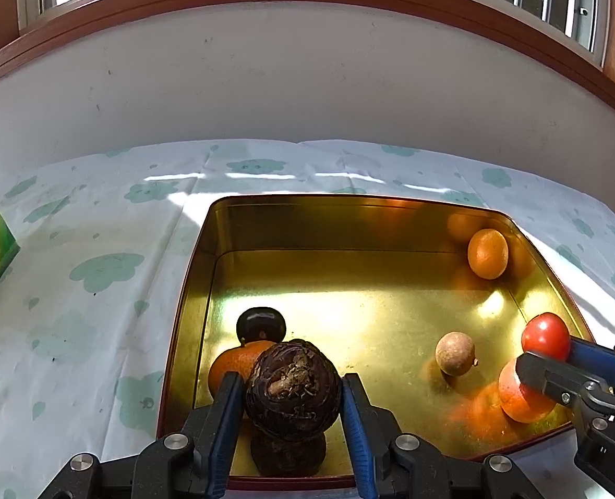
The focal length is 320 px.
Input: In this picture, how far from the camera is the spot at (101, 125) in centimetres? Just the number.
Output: 50.3
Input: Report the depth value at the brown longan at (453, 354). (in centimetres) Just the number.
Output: 15.8
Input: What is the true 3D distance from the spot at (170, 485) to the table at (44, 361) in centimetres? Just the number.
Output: 17.7
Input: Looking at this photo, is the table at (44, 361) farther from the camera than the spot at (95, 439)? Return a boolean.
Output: True
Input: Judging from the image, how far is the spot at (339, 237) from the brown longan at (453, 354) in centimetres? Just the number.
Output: 12.1
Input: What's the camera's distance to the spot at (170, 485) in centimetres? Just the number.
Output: 5.2
